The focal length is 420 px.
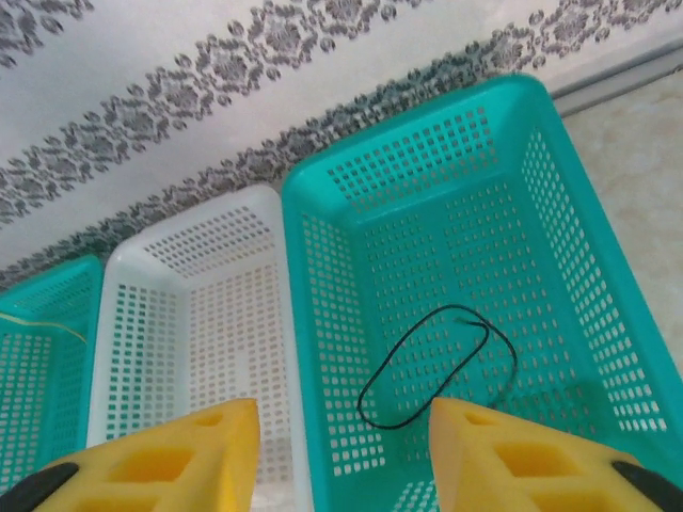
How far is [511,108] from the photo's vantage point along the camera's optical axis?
382mm

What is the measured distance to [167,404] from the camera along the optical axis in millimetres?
520

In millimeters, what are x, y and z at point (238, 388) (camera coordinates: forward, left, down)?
(503, 124, 154)

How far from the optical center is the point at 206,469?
2.45 inches

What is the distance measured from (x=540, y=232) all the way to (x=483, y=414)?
14.51 inches

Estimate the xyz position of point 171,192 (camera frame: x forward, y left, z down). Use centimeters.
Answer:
(54.0, 22.0, -8.8)

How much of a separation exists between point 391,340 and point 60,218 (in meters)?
0.463

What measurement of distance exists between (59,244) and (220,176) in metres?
0.288

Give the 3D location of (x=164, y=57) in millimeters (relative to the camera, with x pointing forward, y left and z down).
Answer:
(368, 156, -180)

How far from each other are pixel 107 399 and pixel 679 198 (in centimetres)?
61.5

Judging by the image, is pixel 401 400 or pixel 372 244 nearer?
pixel 401 400

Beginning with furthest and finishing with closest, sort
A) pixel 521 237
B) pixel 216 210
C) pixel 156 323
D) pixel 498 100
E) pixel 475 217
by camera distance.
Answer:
pixel 156 323 → pixel 216 210 → pixel 475 217 → pixel 521 237 → pixel 498 100

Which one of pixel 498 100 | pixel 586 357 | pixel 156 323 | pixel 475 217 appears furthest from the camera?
pixel 156 323

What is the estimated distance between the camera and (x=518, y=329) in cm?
39.3

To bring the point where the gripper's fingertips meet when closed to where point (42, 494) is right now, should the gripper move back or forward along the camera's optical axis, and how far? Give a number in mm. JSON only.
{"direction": "back", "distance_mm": 37}

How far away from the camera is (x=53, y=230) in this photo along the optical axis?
0.577 meters

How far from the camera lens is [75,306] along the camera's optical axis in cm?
64.2

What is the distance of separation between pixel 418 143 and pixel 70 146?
0.368 m

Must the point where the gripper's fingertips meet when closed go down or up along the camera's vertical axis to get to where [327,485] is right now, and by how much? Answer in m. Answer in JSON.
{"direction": "down", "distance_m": 0.140}

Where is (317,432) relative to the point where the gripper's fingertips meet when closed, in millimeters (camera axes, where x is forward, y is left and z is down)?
(247, 20, 105)

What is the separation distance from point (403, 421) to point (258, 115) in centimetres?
34.8

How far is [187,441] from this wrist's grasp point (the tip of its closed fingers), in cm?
3.5

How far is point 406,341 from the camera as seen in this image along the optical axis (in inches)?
17.13

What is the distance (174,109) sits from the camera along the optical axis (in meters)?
0.421

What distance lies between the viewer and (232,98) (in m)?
0.420

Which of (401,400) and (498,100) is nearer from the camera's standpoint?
(498,100)
